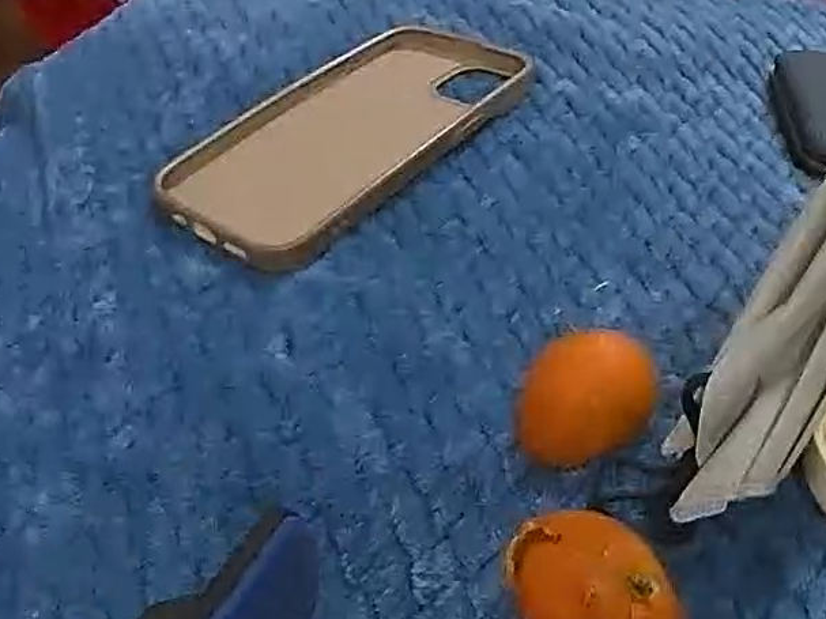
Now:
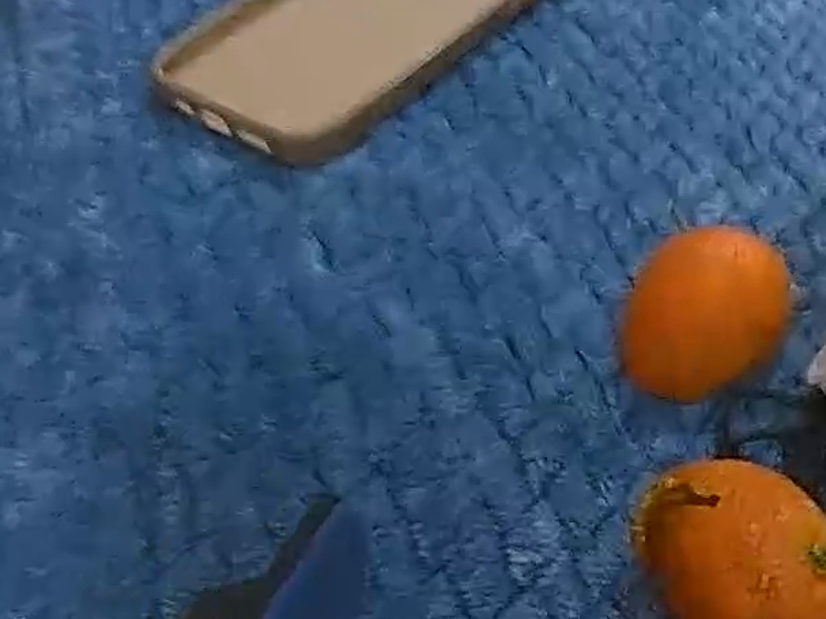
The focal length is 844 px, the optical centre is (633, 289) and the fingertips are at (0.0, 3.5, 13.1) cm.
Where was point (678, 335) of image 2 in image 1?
[559, 416]
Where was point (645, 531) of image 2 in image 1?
[513, 564]
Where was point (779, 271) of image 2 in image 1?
[650, 365]
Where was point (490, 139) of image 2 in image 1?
[428, 254]
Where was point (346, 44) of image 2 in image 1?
[315, 168]
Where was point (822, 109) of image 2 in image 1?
[719, 223]
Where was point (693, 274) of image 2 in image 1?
[574, 367]
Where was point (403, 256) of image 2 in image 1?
[350, 349]
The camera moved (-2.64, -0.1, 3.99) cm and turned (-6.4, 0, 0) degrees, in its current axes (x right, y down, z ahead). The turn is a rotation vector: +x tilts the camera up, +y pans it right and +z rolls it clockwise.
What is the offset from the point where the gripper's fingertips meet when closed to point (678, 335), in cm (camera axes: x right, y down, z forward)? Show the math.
In image 1: (559, 416)
Lens distortion: small
Without the rotation = (559, 416) rotated by (6.4, 0, 0) degrees = (560, 321)
Shift in x = 560 - 678 = -118 px
Pixels from centre = 560 - 633 = -73 px
Depth = (focal length × move right - pixels from centre × move ahead) / shift = (844 × (-2.64) - (-73) × 3.99) / (-118) = (-2228.16 - (-291.27)) / (-118) = -1936.89 / (-118) = 16.4 cm
Right of the camera = (x - centre x) × depth / focal length = (678 - 633) × 16.4 / 844 = 0.9 cm
Down from the camera = (y - centre y) × depth / focal length = (335 - 289) × 16.4 / 844 = 0.9 cm
From the fingertips = (right, down, depth) - fingertips = (0.9, 0.9, 16.4) - (0.0, 3.5, 13.1) = (0.9, -2.6, 3.3) cm
Between the fingers? no
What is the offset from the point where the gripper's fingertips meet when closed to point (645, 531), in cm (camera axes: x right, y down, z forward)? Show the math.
In image 1: (513, 564)
Lens distortion: small
Without the rotation = (513, 564) rotated by (6.4, 0, 0) degrees = (517, 463)
Shift in x = 517 - 645 = -128 px
Pixels from centre = 517 - 633 = -116 px
Depth = (focal length × move right - pixels from centre × move ahead) / shift = (844 × (-2.64) - (-116) × 3.99) / (-128) = (-2228.16 - (-462.84)) / (-128) = -1765.32 / (-128) = 13.8 cm
Right of the camera = (x - centre x) × depth / focal length = (645 - 633) × 13.8 / 844 = 0.2 cm
Down from the camera = (y - centre y) × depth / focal length = (531 - 289) × 13.8 / 844 = 4.0 cm
From the fingertips = (right, down, depth) - fingertips = (0.2, 4.0, 13.8) - (0.0, 3.5, 13.1) = (0.2, 0.5, 0.7) cm
Between the fingers? maybe
